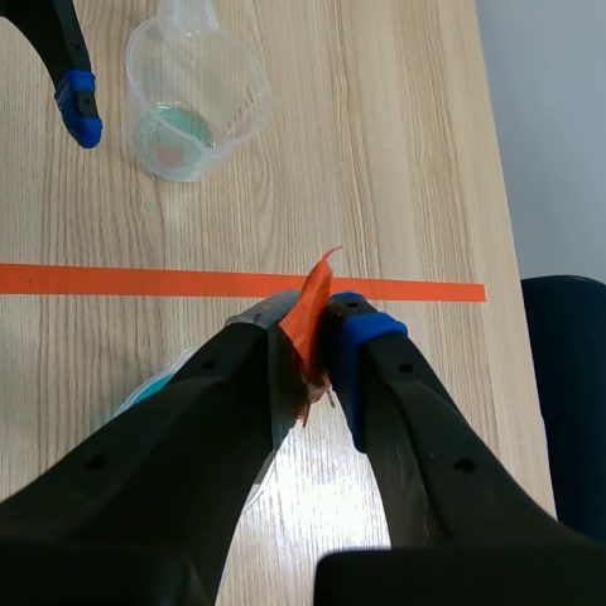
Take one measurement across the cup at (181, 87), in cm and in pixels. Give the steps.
True size ≈ 11.0 cm
Edges: (123, 134), (238, 42)
Size in pixels = √((238 − 123)² + (134 − 42)²) = 147 px
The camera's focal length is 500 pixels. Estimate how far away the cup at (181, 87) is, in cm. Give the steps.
Distance from the camera = focal length × true size ÷ size in pixels = 500 × 11.0 ÷ 147 = 37.4 cm
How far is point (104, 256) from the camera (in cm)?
35.1
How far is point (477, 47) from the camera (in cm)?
63.3
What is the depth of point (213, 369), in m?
0.088
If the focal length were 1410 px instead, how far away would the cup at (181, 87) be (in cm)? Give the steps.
Distance from the camera = focal length × true size ÷ size in pixels = 1410 × 11.0 ÷ 147 = 105.5 cm
